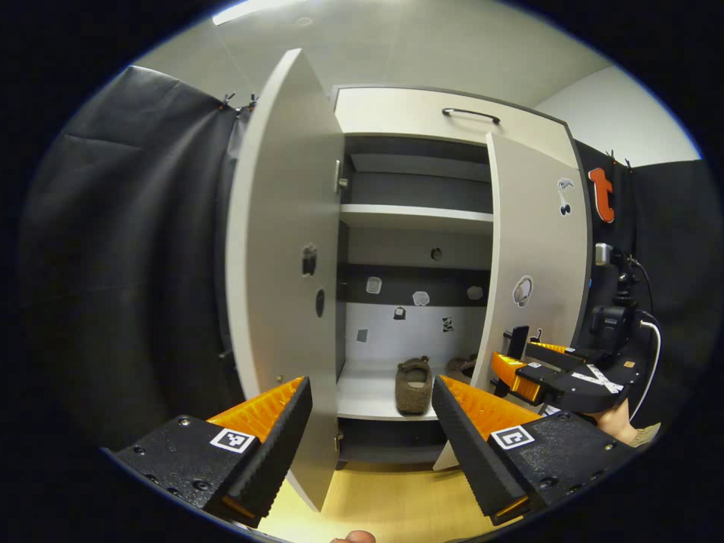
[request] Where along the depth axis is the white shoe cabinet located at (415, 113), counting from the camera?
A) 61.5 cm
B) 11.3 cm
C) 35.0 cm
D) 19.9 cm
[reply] C)
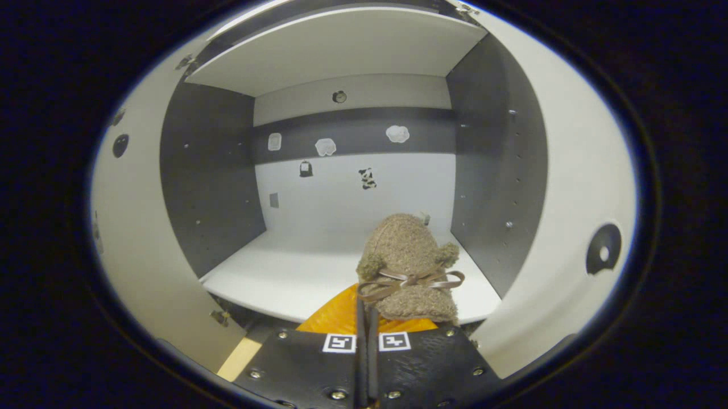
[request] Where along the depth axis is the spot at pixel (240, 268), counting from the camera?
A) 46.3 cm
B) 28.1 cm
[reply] B)
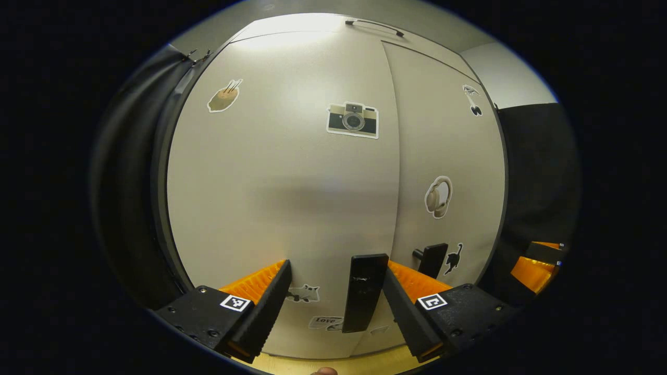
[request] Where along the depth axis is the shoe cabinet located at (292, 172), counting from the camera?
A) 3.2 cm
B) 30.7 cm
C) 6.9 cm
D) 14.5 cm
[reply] D)
